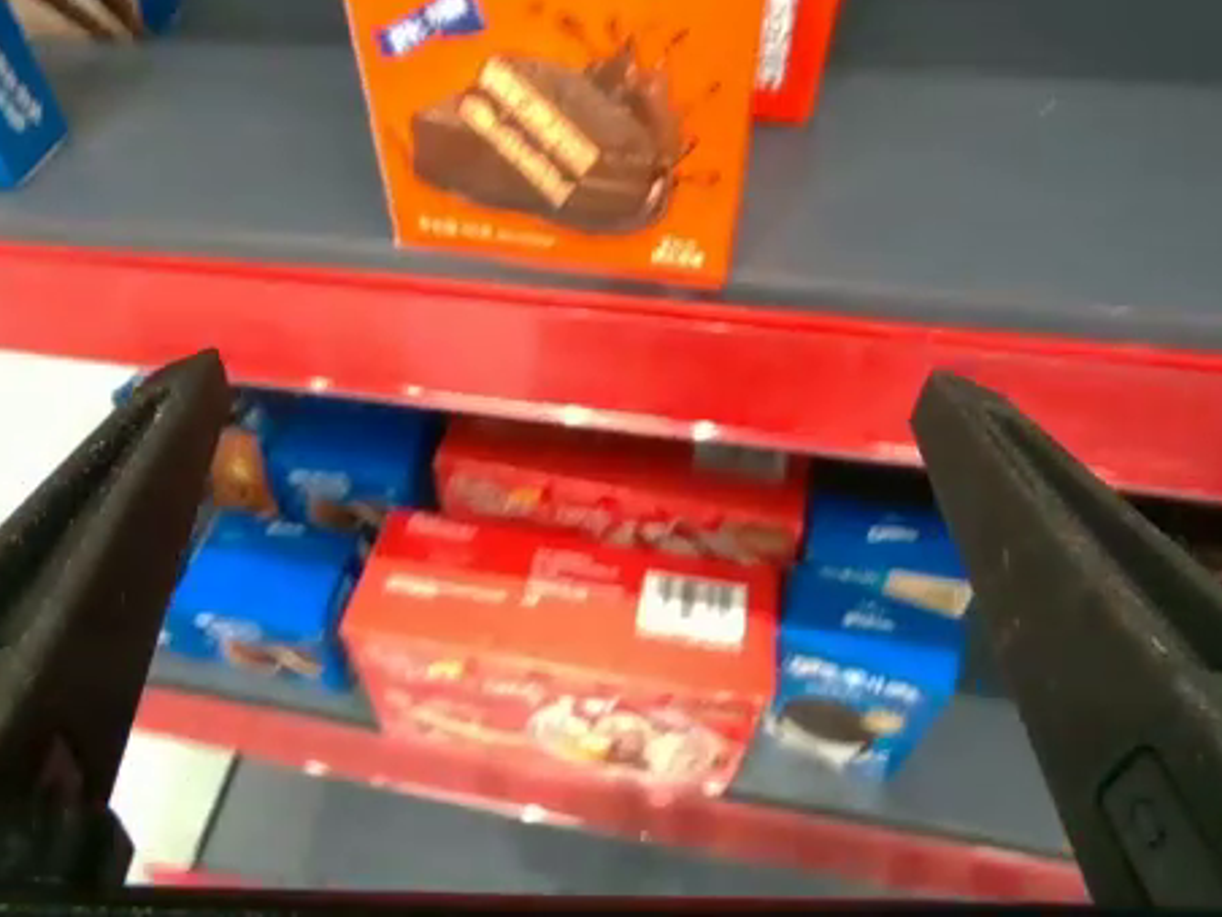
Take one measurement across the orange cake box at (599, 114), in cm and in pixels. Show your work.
Actual size: about 10.3 cm
Opposite edges: (371, 114), (750, 114)
Size in pixels = 750 - 371 = 379 px
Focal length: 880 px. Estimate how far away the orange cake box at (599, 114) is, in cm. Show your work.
Depth = focal length * actual size / size in pixels = 880 * 10.3 / 379 = 23.9 cm
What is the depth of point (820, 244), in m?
0.268
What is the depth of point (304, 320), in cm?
29.3
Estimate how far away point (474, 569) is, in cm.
52.1
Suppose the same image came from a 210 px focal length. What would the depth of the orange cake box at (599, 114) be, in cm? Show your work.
Depth = focal length * actual size / size in pixels = 210 * 10.3 / 379 = 5.7 cm
